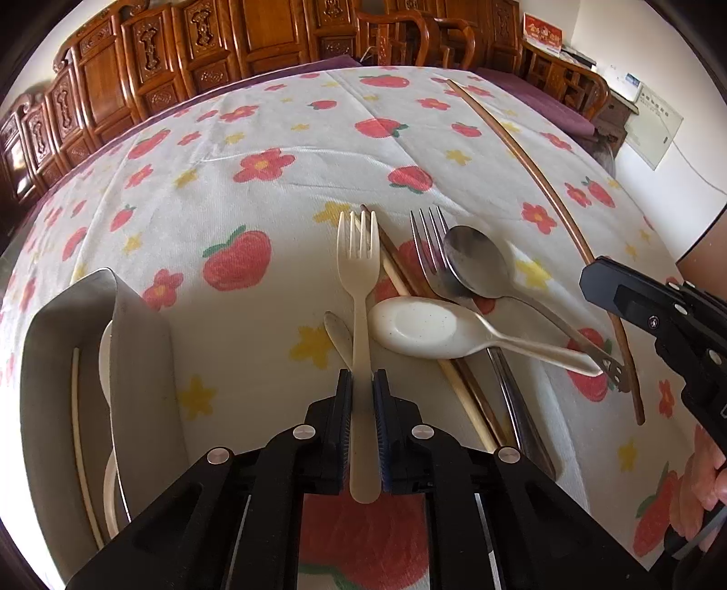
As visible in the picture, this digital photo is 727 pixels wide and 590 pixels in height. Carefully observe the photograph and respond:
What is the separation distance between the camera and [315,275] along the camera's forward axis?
0.162m

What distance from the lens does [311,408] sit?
0.094 meters

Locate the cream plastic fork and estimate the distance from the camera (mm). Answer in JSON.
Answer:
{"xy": [358, 272], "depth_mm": 160}

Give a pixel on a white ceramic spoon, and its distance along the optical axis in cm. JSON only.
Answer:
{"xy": [422, 327], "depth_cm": 13.0}

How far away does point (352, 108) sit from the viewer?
272mm

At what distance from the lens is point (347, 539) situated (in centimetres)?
9.7

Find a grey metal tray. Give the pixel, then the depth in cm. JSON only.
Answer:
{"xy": [140, 363], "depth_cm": 10.0}

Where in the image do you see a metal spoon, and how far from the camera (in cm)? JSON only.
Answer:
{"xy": [477, 263], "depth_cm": 15.5}

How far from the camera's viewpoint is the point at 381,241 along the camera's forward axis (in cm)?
17.2

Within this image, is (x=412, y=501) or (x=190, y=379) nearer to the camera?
(x=412, y=501)

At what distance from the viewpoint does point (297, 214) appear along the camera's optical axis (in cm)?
18.5

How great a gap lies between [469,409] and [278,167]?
0.232 m

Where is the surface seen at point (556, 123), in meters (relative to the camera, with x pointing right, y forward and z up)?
(0.614, 0.576, 0.588)

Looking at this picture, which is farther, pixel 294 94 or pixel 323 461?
pixel 294 94

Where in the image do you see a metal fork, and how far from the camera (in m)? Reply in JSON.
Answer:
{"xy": [430, 240], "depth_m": 0.174}

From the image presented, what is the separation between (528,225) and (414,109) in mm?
210

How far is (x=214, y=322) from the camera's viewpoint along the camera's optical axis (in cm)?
14.7

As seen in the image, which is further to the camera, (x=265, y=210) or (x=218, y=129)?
(x=218, y=129)

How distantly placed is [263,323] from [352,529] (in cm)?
11.7

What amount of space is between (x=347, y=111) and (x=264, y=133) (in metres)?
0.099

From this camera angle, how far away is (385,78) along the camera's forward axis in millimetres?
341

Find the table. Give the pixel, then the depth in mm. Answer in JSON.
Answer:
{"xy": [282, 135], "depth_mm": 241}

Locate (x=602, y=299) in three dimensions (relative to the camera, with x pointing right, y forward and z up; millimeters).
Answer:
(104, 88, 4)
